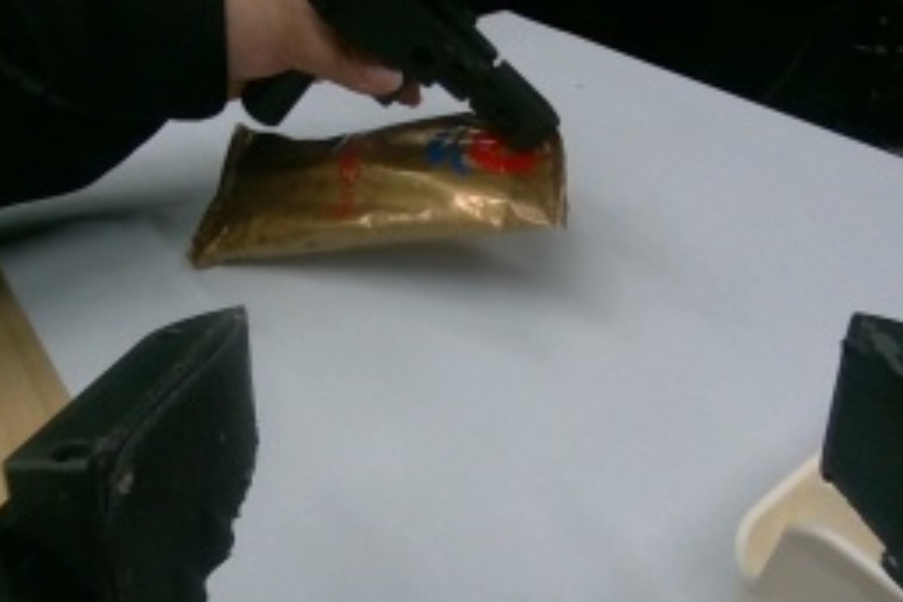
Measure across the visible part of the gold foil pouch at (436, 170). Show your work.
Actual size: about 18.5 cm
Edges: (218, 195), (563, 157)
Size in the image = sqrt((563 - 218)^2 + (195 - 157)^2) = 347 px
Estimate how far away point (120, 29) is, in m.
0.319
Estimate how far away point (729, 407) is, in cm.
31.4
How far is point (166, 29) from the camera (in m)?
0.322
